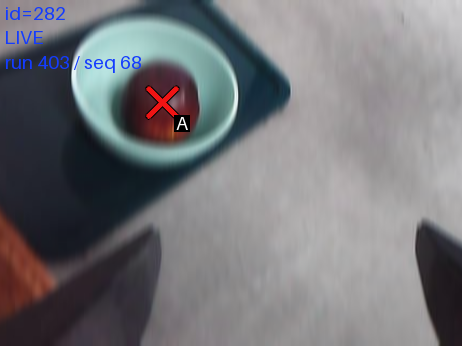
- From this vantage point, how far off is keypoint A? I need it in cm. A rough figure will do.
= 36
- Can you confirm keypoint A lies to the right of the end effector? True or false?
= False
